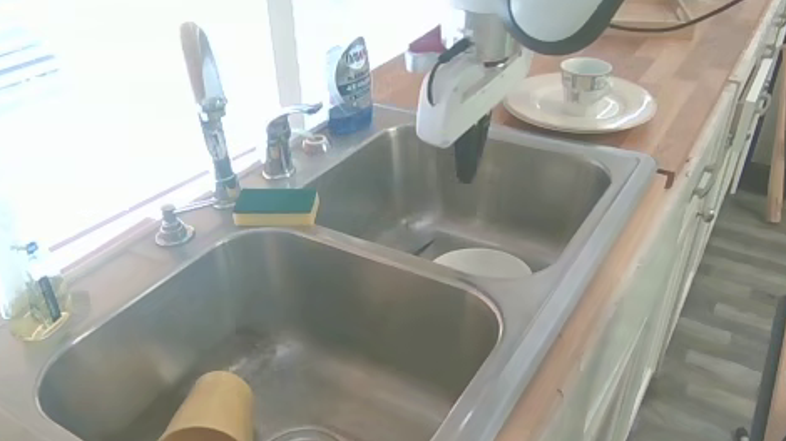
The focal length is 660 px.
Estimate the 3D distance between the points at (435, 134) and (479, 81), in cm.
8.0
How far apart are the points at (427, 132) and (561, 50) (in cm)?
17.1
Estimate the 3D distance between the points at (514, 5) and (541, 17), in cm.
2.4
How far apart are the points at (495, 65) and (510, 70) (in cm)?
7.0
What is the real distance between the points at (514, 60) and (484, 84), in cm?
7.0
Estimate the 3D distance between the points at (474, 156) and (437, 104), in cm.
13.6
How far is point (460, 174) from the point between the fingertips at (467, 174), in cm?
1.1
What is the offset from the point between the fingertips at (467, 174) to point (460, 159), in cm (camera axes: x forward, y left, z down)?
-2.5, 1.1, -1.6
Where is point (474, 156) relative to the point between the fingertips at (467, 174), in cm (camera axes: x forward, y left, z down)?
-3.6, -0.4, -1.8
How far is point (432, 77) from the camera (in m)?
0.63
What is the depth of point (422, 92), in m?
0.66
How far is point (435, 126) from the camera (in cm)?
66.2
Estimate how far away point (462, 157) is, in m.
0.78
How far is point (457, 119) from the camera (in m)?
0.68
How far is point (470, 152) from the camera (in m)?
0.76
